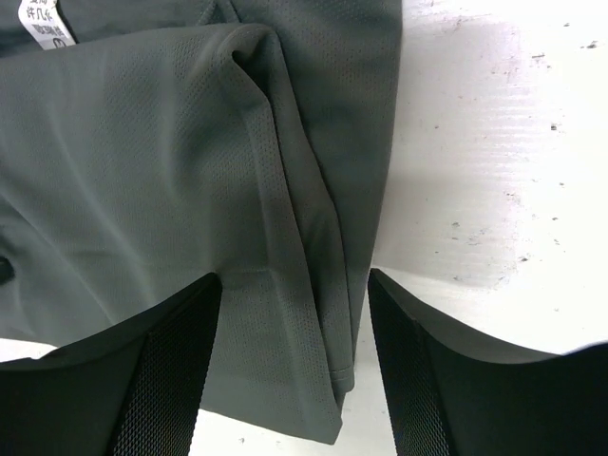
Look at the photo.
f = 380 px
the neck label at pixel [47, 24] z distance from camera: 15.9 cm.
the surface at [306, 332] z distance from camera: 15.5 cm.
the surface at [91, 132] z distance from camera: 14.9 cm.
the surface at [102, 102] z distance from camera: 14.1 cm.
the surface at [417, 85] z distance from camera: 12.4 cm.
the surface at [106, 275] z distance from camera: 18.6 cm.
